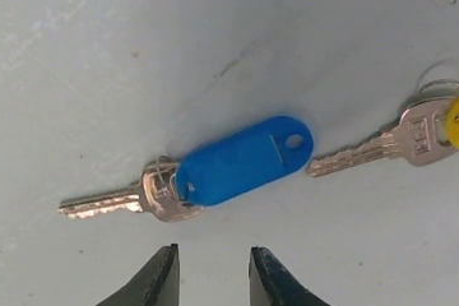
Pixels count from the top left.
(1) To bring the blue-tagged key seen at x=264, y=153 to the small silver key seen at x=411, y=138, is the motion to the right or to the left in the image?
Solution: right
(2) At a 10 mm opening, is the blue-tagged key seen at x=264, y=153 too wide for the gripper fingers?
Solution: Yes.
